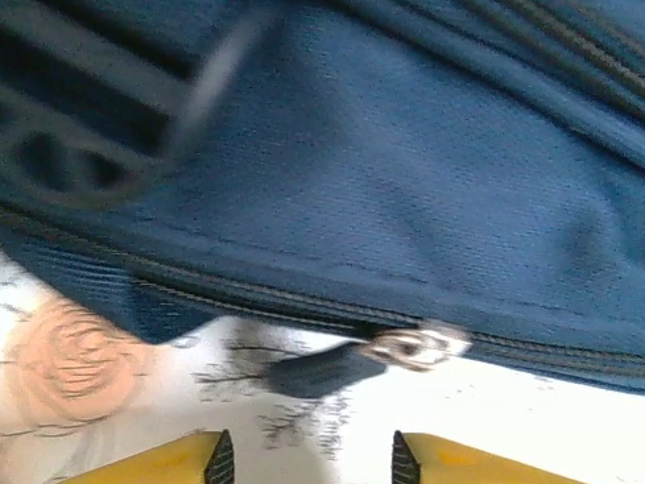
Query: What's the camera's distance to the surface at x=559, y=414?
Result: approximately 125 millimetres
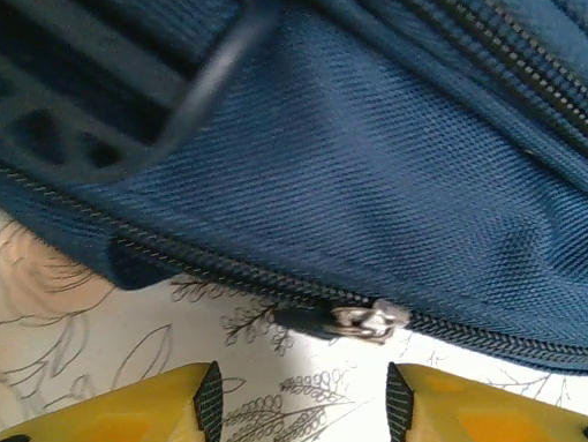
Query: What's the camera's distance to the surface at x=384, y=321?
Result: approximately 80 millimetres
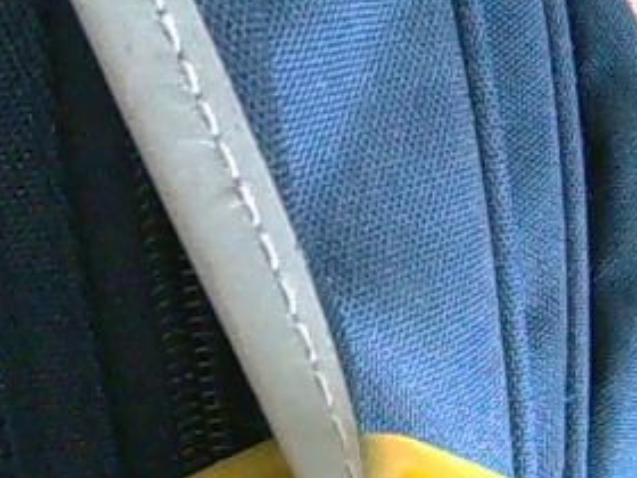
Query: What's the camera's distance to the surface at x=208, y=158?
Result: approximately 67 millimetres
